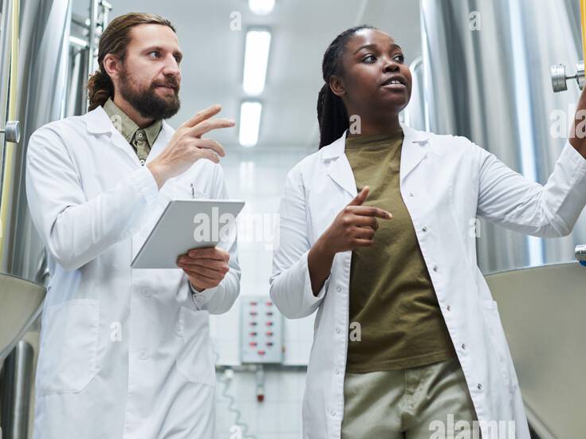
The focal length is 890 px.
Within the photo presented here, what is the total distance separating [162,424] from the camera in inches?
66.5

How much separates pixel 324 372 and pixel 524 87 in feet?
4.17

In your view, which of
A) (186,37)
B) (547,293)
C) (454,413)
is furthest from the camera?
(186,37)

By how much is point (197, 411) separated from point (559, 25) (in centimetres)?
155

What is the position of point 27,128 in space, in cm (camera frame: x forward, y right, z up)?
(293, -88, 30)

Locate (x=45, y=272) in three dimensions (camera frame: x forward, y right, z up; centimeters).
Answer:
(317, -89, -19)

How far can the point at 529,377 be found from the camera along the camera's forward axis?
8.63 feet

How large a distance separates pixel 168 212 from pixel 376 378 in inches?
19.6

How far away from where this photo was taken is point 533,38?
103 inches

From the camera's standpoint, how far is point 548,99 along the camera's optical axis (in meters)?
2.54

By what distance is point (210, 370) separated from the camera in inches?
70.8

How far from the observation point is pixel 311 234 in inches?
73.4

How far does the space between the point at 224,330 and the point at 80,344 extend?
6.55 meters

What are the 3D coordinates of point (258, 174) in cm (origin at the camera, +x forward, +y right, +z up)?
(882, -34, 45)

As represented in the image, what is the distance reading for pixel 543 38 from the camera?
259 centimetres

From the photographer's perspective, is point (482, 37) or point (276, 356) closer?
point (482, 37)

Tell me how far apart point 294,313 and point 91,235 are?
1.43 feet

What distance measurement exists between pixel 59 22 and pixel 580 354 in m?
2.12

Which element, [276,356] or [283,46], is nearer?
[283,46]

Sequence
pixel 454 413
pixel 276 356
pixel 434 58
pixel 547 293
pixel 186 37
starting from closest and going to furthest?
pixel 454 413 → pixel 547 293 → pixel 434 58 → pixel 186 37 → pixel 276 356

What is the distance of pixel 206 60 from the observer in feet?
23.1

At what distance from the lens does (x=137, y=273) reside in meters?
1.77

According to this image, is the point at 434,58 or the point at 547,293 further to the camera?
the point at 434,58
